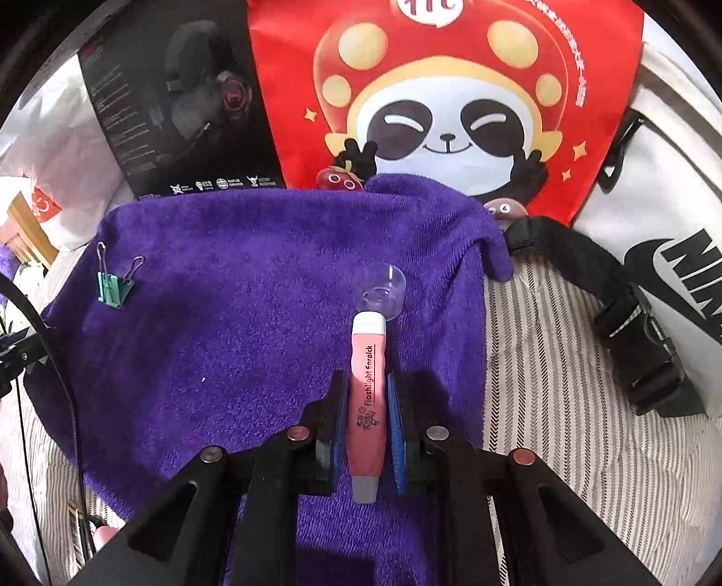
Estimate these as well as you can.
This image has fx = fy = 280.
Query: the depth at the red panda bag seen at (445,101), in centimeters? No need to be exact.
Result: 12 cm
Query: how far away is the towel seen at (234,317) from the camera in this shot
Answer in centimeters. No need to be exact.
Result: 16 cm
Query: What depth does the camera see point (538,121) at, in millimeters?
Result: 117 mm
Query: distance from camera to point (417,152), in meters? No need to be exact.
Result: 0.15 m
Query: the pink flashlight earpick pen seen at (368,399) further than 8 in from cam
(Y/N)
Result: N
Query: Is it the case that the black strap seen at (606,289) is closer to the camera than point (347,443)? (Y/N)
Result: N
